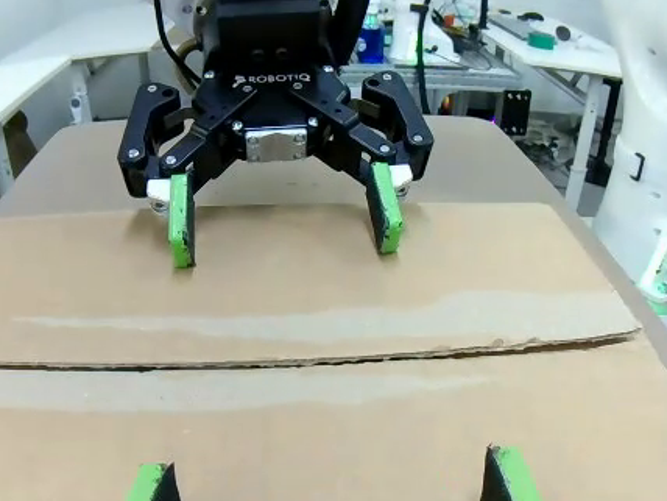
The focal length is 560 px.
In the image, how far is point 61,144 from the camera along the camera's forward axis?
2.186 feet

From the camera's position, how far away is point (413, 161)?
27.7 centimetres

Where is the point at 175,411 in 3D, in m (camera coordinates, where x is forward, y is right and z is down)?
(0.186, -0.055, 0.056)

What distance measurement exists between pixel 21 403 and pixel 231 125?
0.16 meters

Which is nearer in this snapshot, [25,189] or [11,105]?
[25,189]

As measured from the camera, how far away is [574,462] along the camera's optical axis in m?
0.16

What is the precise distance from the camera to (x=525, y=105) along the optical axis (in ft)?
5.15

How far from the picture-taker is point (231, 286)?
0.791ft

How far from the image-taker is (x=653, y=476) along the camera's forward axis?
0.16m

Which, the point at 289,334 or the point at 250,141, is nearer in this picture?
the point at 289,334

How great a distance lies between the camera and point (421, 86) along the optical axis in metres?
1.49

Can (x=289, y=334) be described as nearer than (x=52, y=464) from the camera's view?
No

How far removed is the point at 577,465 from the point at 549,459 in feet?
0.03

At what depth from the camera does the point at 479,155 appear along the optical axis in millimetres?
637

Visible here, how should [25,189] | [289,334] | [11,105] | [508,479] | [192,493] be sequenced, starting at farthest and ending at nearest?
1. [11,105]
2. [25,189]
3. [289,334]
4. [192,493]
5. [508,479]

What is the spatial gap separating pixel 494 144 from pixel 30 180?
0.55 meters

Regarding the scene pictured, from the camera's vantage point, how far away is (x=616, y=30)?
1.904 feet

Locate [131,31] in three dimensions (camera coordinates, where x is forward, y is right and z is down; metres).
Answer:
(1.765, -0.677, -0.768)

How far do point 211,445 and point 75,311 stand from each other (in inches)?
3.81

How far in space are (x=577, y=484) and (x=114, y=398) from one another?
16.4 cm

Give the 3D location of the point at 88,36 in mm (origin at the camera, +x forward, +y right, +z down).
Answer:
(1775, -848, -779)

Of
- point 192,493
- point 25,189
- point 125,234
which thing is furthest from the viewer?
point 25,189

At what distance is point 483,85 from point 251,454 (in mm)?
1561
